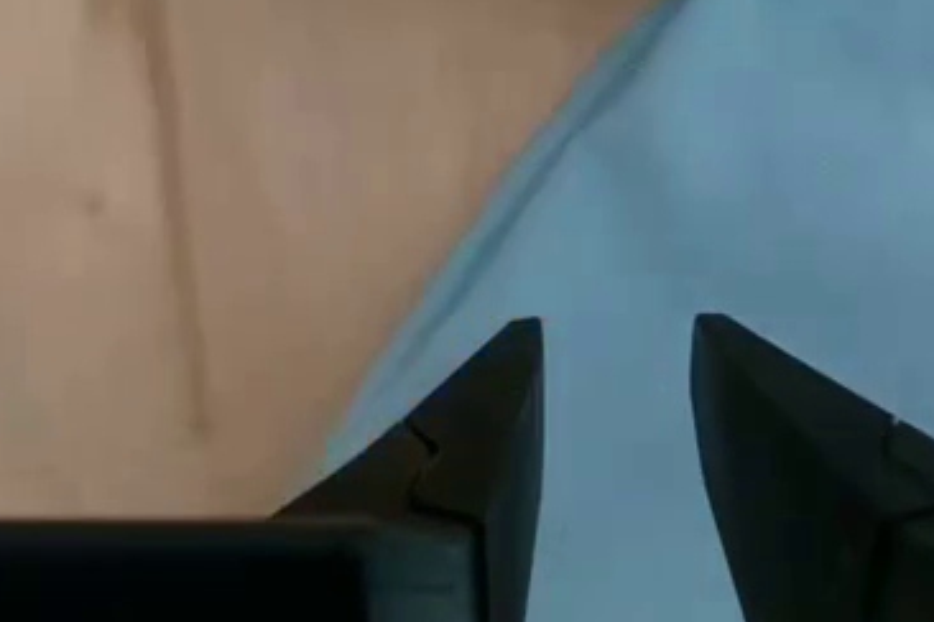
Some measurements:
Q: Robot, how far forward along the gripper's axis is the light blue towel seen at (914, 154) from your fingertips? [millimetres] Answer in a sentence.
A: Looking down the gripper's axis, the fingertips are behind the light blue towel seen at (914, 154) by 46 millimetres.
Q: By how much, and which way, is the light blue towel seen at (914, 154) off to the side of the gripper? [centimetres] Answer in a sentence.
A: The lateral shift required before the jaws line up with the light blue towel seen at (914, 154) is 5.8 centimetres right.
